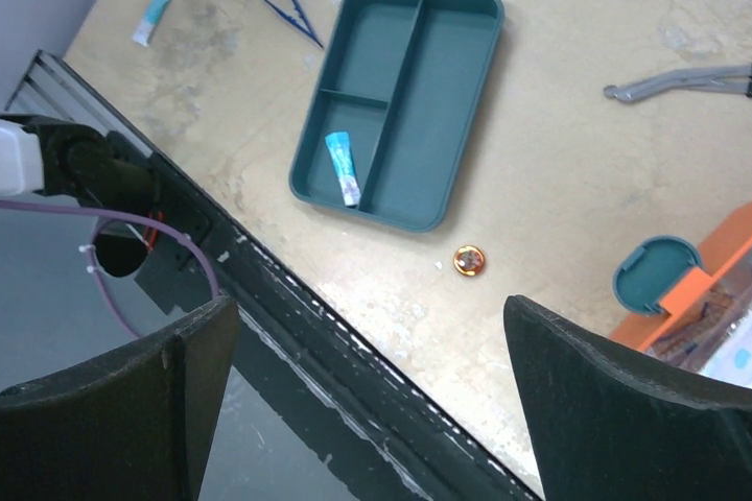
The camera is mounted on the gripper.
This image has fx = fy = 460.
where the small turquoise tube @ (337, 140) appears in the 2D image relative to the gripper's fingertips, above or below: above
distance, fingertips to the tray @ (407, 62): 34 cm
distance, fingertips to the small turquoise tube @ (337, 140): 32 cm
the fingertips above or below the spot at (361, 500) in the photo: above
